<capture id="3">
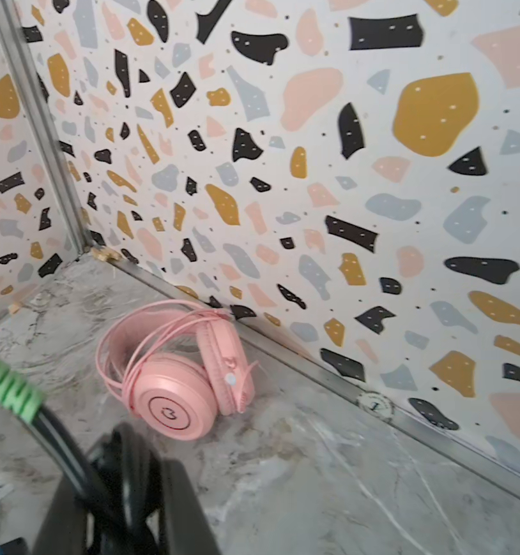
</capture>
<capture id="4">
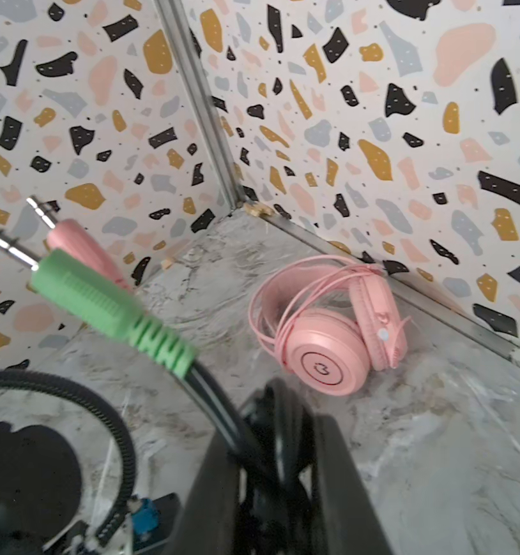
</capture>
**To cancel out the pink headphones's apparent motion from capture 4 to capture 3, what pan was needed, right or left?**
Left.

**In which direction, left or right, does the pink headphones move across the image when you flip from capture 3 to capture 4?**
Right.

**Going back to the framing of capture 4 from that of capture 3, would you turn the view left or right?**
Left.

